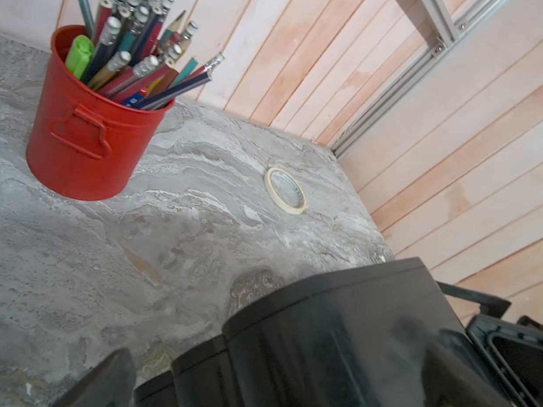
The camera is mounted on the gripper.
Operator: How far does the TCP still need to travel forward to reach the level of the green marker? Tell me briefly.
Robot: 150 millimeters or so.
Operator: Please state the horizontal and vertical adjustment that aligns the gripper's axis with the green marker. Tell me briefly.
Robot: Move 130 millimeters to the left and 77 millimeters up to align with the green marker.
